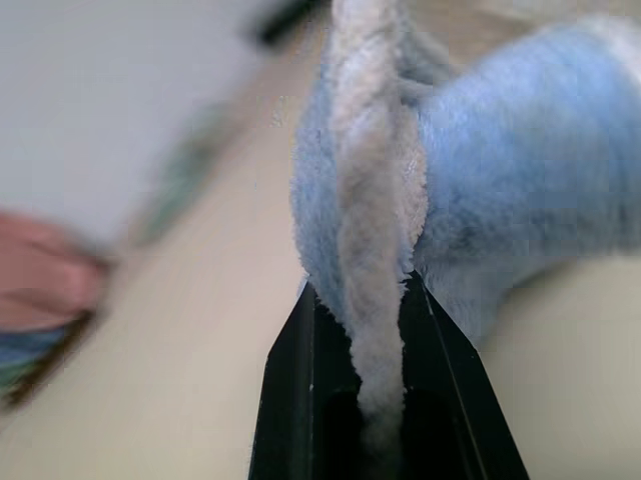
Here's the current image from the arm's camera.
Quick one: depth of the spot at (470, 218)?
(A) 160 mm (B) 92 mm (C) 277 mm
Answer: (B) 92 mm
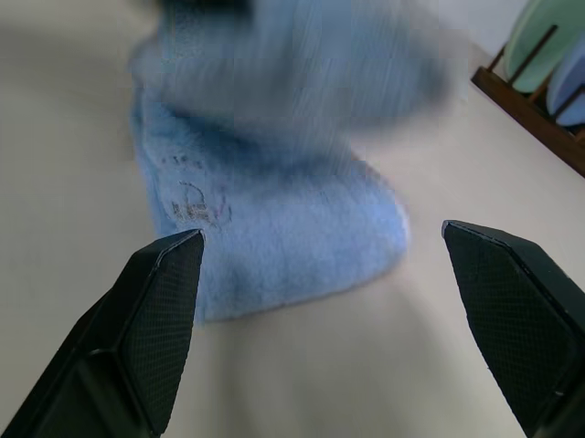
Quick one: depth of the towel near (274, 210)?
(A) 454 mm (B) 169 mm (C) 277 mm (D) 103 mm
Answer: (B) 169 mm
